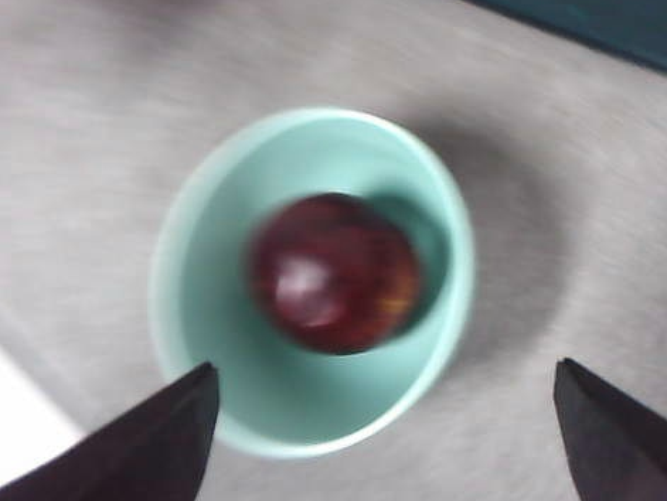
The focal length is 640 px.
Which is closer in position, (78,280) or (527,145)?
(527,145)

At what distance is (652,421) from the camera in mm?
93

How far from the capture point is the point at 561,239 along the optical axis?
0.783 ft

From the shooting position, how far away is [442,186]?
0.682ft

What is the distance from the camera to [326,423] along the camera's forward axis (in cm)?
22.6

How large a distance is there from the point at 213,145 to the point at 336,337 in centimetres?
14.4

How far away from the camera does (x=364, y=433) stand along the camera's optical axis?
0.679 ft

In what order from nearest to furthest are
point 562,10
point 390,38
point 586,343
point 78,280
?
point 586,343
point 562,10
point 390,38
point 78,280

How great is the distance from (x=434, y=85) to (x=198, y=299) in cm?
13.4

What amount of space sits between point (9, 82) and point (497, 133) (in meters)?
0.310

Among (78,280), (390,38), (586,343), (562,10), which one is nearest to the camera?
(586,343)

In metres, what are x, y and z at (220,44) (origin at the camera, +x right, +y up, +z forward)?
(-0.059, 0.108, 0.336)

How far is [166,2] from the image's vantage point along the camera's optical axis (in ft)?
1.181

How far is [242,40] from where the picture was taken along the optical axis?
0.330 metres

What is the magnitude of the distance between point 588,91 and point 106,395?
263 mm

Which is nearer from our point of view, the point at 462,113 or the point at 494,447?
the point at 494,447

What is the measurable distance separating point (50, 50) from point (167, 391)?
0.349 metres

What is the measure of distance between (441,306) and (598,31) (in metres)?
0.124

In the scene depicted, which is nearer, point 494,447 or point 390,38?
point 494,447

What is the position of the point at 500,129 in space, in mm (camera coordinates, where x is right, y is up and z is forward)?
(69, 50, 258)

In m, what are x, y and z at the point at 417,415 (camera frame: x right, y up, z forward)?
(0.033, -0.066, 0.254)

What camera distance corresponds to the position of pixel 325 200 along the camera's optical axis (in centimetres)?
23.4

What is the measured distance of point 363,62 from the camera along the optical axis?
29.4cm
